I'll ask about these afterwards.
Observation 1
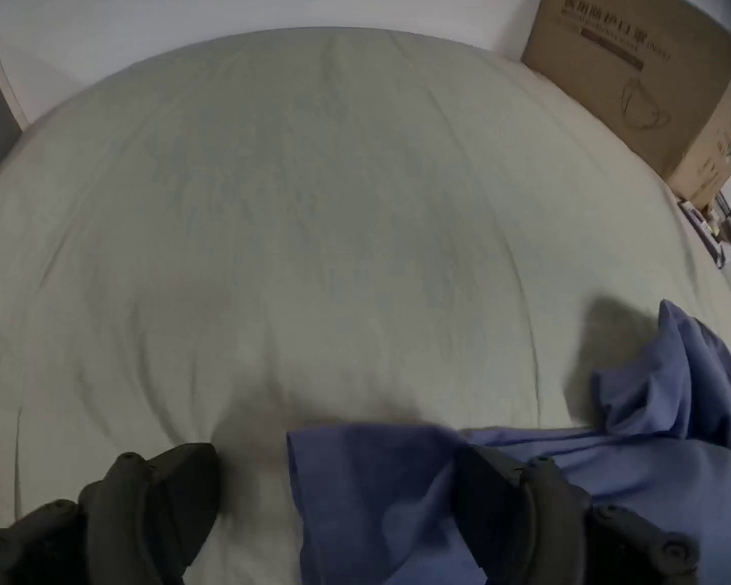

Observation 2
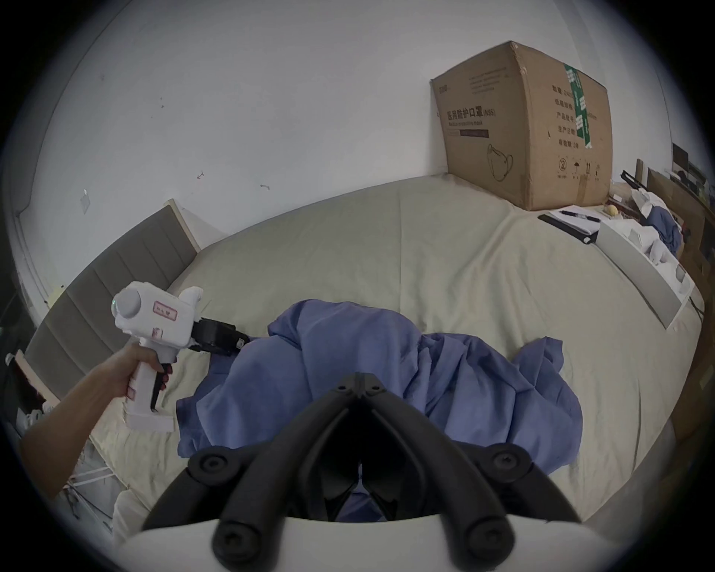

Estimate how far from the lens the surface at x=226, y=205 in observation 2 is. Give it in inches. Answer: 37.9
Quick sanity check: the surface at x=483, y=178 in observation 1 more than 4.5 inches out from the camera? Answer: yes
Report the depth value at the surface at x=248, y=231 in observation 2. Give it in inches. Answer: 36.9
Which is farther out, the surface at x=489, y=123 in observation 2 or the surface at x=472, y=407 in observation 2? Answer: surface at x=489, y=123 in observation 2
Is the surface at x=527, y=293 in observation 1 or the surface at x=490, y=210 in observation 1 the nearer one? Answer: surface at x=527, y=293 in observation 1
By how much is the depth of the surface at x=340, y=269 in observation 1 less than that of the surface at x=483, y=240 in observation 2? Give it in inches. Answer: 10.1
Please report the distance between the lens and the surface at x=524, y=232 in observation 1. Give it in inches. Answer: 6.1
